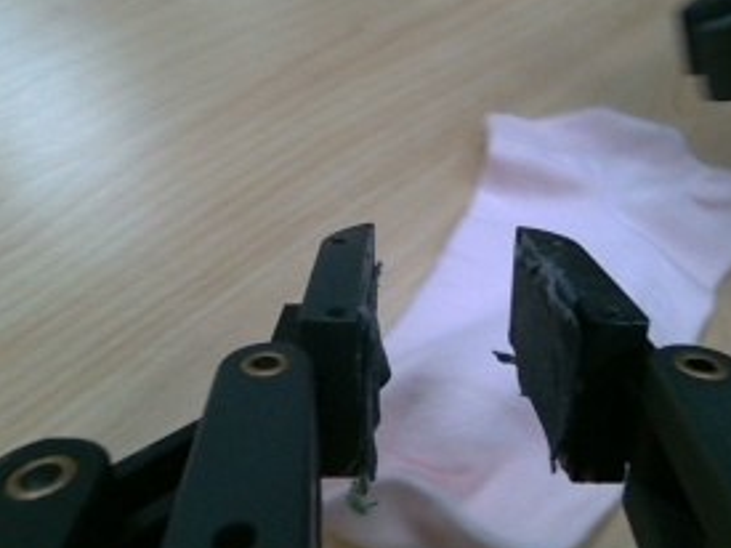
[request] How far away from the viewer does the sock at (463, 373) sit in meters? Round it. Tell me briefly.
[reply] Depth: 0.15 m.
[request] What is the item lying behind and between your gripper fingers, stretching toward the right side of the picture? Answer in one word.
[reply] Sock
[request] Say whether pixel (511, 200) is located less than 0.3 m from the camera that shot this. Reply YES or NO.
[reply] YES
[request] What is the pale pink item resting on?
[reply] It is resting on a light wood-grain surface.
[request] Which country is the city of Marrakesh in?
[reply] Marrakesh is in Morocco.
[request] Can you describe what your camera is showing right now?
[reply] A black two-fingered gripper with worn pads is open above a pale pink sock lying on a light wood-grain surface.
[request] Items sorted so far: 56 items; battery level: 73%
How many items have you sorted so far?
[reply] 56 items
